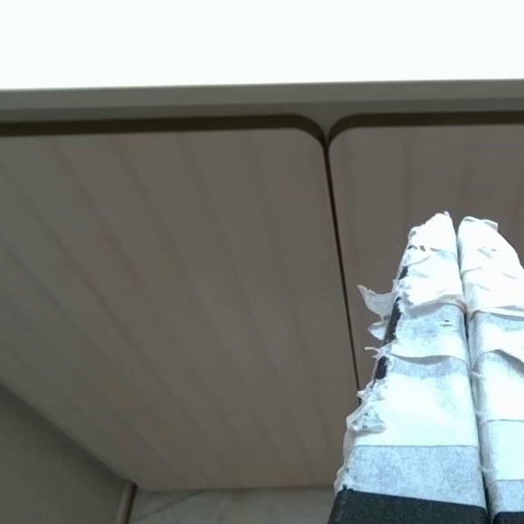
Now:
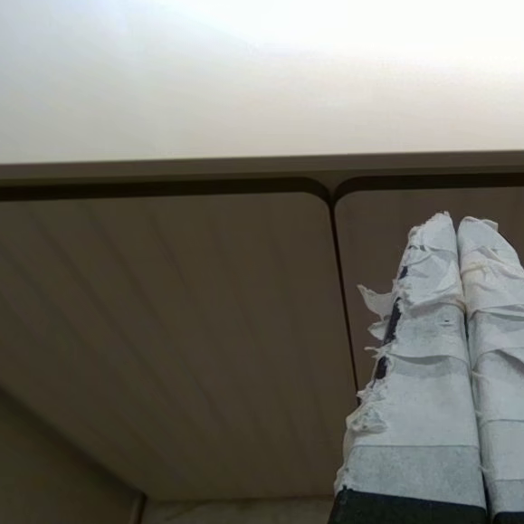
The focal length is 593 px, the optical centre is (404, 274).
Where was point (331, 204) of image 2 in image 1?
[326, 145]
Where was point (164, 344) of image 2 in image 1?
[148, 313]
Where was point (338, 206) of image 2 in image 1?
[333, 148]
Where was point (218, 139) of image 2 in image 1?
[200, 68]
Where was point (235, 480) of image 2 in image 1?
[229, 468]
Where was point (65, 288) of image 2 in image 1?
[38, 246]
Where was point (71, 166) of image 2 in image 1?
[36, 97]
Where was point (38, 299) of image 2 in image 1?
[9, 259]
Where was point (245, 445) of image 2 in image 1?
[238, 429]
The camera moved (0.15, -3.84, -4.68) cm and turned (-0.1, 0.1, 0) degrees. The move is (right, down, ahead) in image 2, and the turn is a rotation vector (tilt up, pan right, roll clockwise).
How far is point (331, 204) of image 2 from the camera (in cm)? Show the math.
In image 1: (326, 145)
Lens distortion: small
Corrected for the turn = (326, 145) rotated by (0.1, -0.1, 0) degrees = (325, 144)
Disparity in y = 144 - 204 = -60 px
Pixels from centre = 144 - 274 = -130 px
Depth = (focal length · move down - pixels from centre · move ahead) / disparity = (593 · (-3.84) - (-130) · (-4.68)) / (-60) = (-2277.12 - 608.4) / (-60) = -2885.52 / (-60) = 48.1 cm
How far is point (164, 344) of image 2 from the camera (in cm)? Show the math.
In image 1: (148, 313)
Lens distortion: small
Corrected for the turn = (148, 313) rotated by (0.1, -0.1, 0) degrees = (147, 312)
Disparity in y = 312 - 344 = -32 px
Pixels from centre = 312 - 274 = 38 px
Depth = (focal length · move down - pixels from centre · move ahead) / disparity = (593 · (-3.84) - 38 · (-4.68)) / (-32) = (-2277.12 - (-177.84)) / (-32) = -2099.28 / (-32) = 65.6 cm
